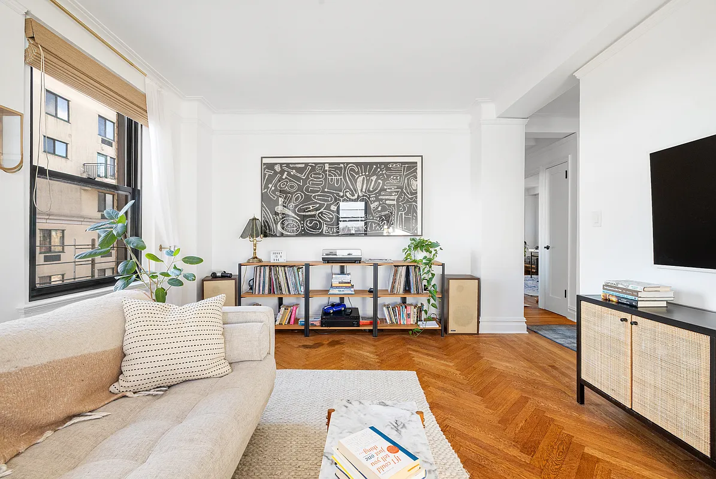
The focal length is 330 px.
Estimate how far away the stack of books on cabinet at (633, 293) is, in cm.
178.3
